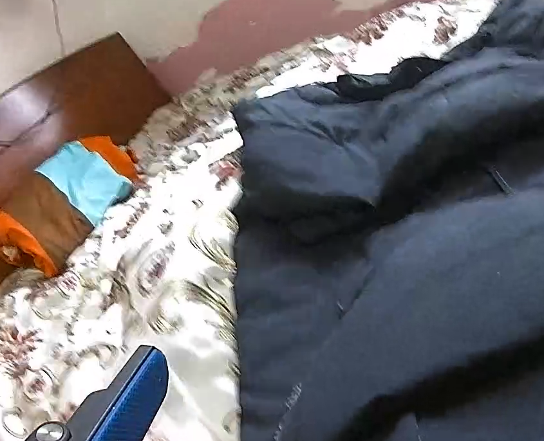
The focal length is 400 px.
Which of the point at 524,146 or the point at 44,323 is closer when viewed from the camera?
the point at 524,146

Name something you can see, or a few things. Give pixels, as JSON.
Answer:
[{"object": "navy jacket", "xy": [515, 207]}]

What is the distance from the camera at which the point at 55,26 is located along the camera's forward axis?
130.2 cm

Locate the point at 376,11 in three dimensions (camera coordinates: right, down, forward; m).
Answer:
(0.351, -0.746, 1.238)

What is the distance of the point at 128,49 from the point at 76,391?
5.231 feet

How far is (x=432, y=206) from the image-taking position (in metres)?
0.272

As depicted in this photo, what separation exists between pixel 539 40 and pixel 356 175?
0.932 feet

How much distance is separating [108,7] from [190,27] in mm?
447

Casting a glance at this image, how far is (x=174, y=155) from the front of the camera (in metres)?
1.146

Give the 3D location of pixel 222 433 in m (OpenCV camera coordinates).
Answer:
(-0.040, 0.156, 0.263)

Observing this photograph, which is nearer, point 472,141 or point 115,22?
point 472,141

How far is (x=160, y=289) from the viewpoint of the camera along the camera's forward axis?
1.186 feet

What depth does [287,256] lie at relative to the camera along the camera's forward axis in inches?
12.88

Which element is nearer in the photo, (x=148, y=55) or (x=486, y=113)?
(x=486, y=113)

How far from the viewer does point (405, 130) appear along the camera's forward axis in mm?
315

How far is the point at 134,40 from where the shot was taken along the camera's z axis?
1606mm

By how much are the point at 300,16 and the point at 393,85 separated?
3.474ft

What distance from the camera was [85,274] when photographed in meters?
0.730
